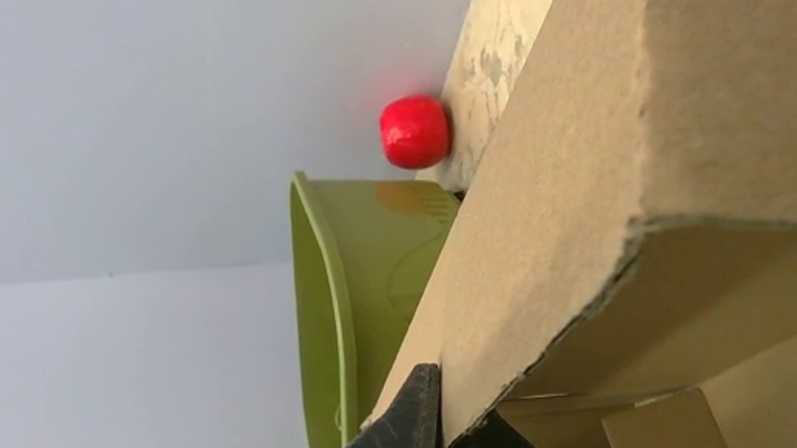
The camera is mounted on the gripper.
the red ball grip opening: 6.9 cm
nearer the camera, the carton at (x=688, y=165) or the red ball: the carton
